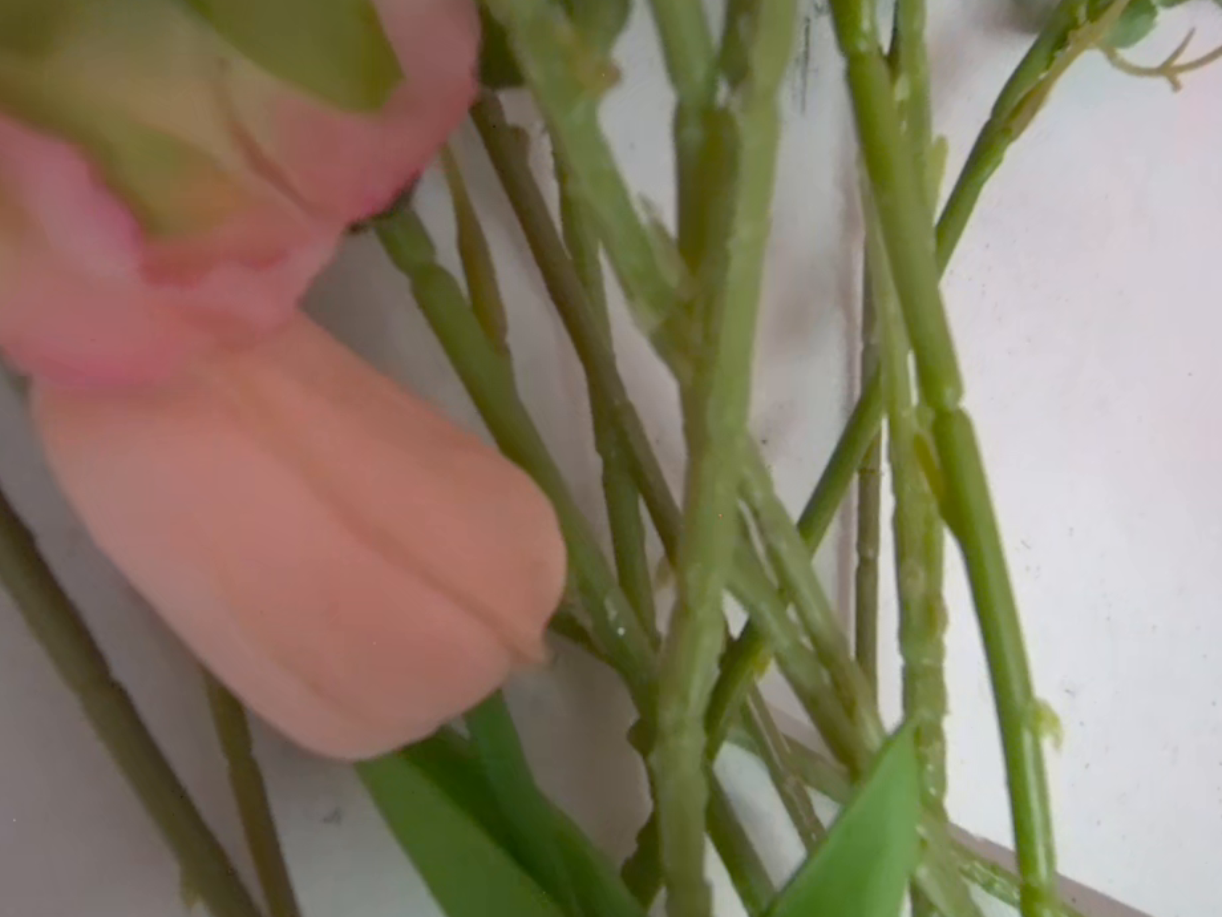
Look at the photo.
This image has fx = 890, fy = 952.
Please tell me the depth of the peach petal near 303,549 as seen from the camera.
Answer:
~7.5cm
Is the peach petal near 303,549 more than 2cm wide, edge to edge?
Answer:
yes
